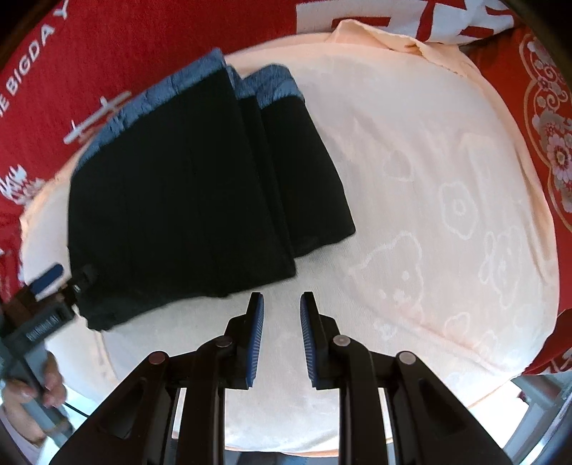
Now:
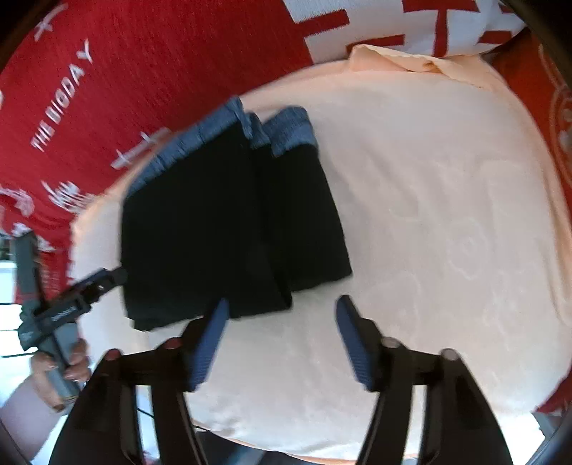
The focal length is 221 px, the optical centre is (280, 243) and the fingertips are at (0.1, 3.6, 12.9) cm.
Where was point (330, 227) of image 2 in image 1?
[329, 183]
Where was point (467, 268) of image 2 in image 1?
[460, 228]
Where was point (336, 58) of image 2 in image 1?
[320, 30]
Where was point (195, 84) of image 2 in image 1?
[170, 41]
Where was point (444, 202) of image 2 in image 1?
[433, 166]
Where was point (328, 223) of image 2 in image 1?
[326, 179]
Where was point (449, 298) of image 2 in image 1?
[448, 258]
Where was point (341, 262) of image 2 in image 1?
[347, 220]
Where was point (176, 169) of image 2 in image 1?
[139, 127]
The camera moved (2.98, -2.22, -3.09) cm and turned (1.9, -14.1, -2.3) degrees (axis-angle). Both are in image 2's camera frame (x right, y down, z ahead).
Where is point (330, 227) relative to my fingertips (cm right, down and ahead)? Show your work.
Match in image 1: (329, 183)
Lens distortion: small
Corrected for the turn = (329, 183) rotated by (-1.9, 14.1, 2.3) degrees = (392, 189)
Disparity in x = 392 − 330 = 62 px
Pixels from centre = 392 − 280 = 112 px
Depth = (focal length × move right − pixels from centre × move ahead) ÷ disparity = (221 × 2.98 − 112 × (-3.09)) ÷ 62 = (658.58 − (-346.08)) ÷ 62 = 1004.66 ÷ 62 = 16.2 cm
Right of the camera = (x − centre x) × depth ÷ focal length = (330 − 280) × 16.2 ÷ 221 = 3.7 cm
Down from the camera = (y − centre y) × depth ÷ focal length = (227 − 243) × 16.2 ÷ 221 = -1.2 cm
Offset = (right, down, depth) − fingertips = (3.7, -1.2, 16.2) − (0.1, 3.6, 12.9) = (3.6, -4.8, 3.3) cm
Between the fingers? no
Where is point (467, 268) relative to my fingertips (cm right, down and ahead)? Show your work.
Match in image 1: (460, 228)
Lens distortion: too large to triangulate
Depth by eye ≈ 13.0 cm
Right of the camera ≈ 15.2 cm
Down from the camera ≈ 2.0 cm
Offset = (right, down, depth) − fingertips = (15.2, 2.0, 13.0) − (0.1, 3.6, 12.9) = (15.1, -1.6, 0.1) cm
Between the fingers? no
